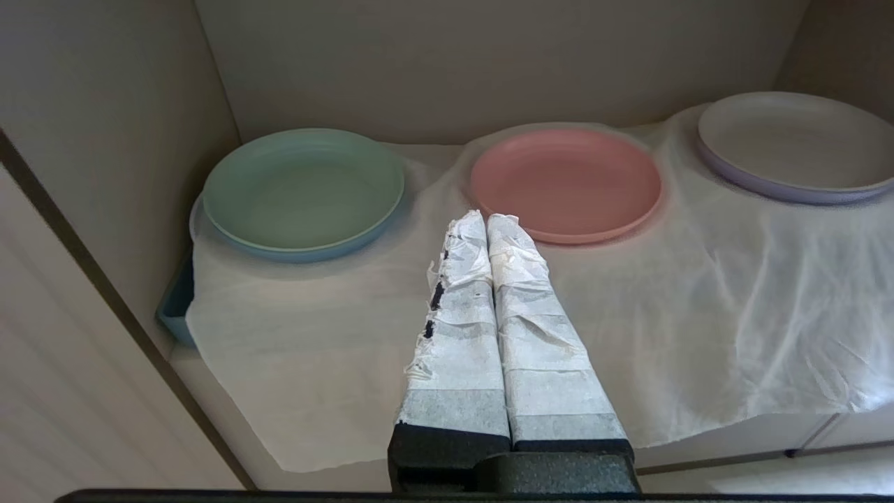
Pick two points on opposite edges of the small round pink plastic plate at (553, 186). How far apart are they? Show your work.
Physical size: about 19.9 cm
Opposite edges: (470, 186), (661, 186)
Size in the image = 661 - 470 = 191 px
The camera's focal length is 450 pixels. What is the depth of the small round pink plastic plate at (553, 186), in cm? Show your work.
Depth = focal length * physical size / size in the image = 450 * 19.9 / 191 = 46.9 cm
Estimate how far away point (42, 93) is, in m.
0.29
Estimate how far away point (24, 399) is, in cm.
38.1
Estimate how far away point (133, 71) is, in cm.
39.0
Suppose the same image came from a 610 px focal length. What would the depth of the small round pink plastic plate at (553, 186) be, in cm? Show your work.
Depth = focal length * physical size / size in the image = 610 * 19.9 / 191 = 63.6 cm
